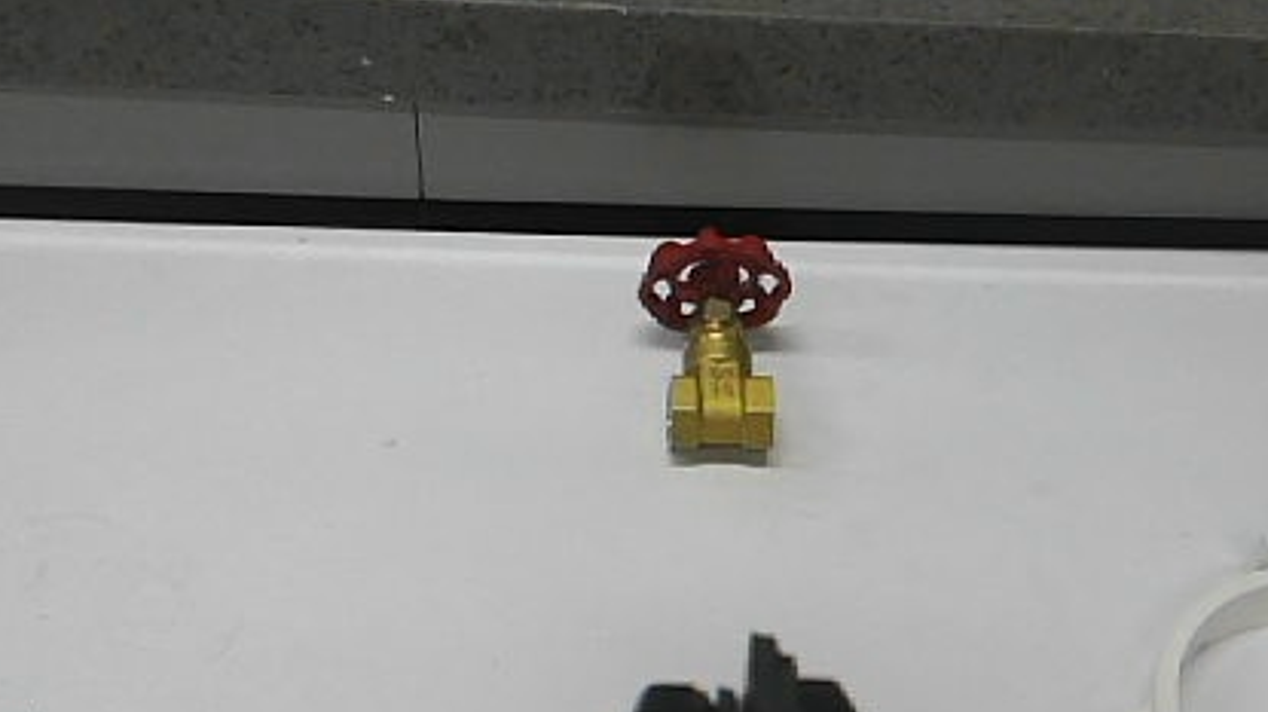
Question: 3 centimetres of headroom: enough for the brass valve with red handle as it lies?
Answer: No

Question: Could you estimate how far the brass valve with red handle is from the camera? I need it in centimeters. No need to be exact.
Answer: Looks like 51 centimetres.

